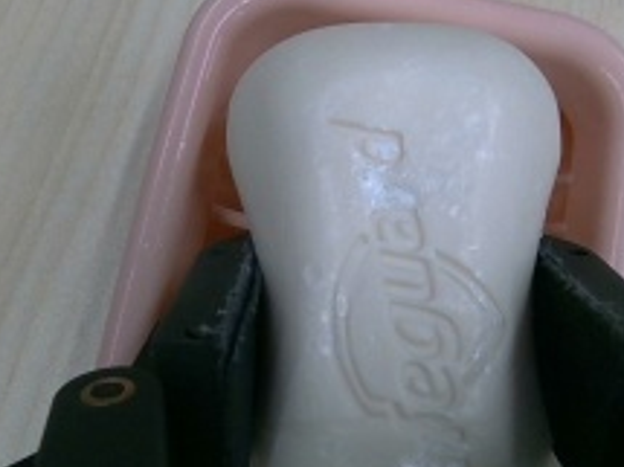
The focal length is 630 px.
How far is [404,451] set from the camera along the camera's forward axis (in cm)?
6.8

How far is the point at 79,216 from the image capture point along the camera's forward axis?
0.460 ft

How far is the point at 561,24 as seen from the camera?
0.365 feet

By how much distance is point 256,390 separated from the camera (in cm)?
8.1

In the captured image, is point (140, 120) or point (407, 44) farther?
point (140, 120)

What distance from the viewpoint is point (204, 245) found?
0.105 metres

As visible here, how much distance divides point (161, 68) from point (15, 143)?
3.6 cm

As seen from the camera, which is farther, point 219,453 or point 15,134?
point 15,134

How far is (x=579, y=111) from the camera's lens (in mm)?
116

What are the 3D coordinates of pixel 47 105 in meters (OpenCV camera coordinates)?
(-0.059, -0.029, 0.144)

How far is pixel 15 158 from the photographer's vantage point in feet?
0.468

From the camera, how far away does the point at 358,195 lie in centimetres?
7.5

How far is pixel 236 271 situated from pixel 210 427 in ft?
0.070

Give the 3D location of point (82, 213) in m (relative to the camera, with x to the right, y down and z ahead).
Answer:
(-0.050, -0.004, 0.140)

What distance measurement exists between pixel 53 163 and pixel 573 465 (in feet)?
0.394

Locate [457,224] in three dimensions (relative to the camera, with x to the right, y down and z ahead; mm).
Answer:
(17, -1, 74)

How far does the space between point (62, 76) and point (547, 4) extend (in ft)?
0.371

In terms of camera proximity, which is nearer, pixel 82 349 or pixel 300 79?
pixel 300 79

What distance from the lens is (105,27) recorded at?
14.7 cm

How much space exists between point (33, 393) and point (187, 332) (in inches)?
3.22

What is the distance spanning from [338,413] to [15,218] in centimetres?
10.1
